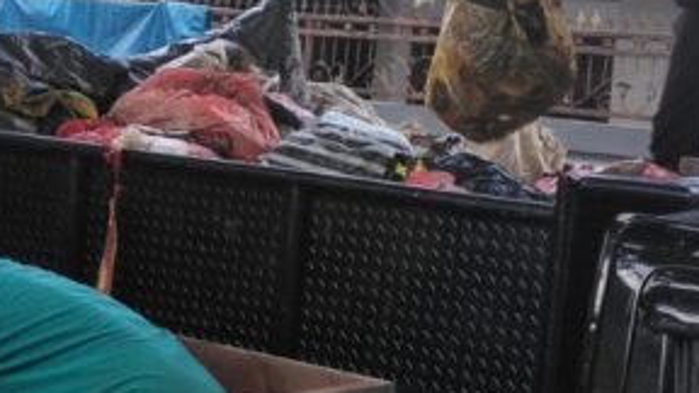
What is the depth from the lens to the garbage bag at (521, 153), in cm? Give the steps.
Edge pixels: (466, 150), (549, 125)
Real span parallel to the image plane ≈ 28.4 cm
Span in the image = √((549 - 466)² + (150 - 125)²) = 87 px
Focal length ≈ 1630 px
Distance = focal length × real span / span in the image = 1630 × 28.4 / 87 = 532.1 cm
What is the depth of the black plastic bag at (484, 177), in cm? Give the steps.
Edge pixels: (425, 156), (540, 198)
Real span parallel to the image plane ≈ 29.7 cm
Span in the image = √((540 - 425)² + (198 - 156)²) = 122 px
Distance = focal length × real span / span in the image = 1630 × 29.7 / 122 = 396.8 cm
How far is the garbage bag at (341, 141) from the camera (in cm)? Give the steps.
Edge pixels: (281, 138), (416, 156)
Real span parallel to the image plane ≈ 34.2 cm
Span in the image = √((416 - 281)² + (156 - 138)²) = 136 px
Distance = focal length × real span / span in the image = 1630 × 34.2 / 136 = 409.9 cm
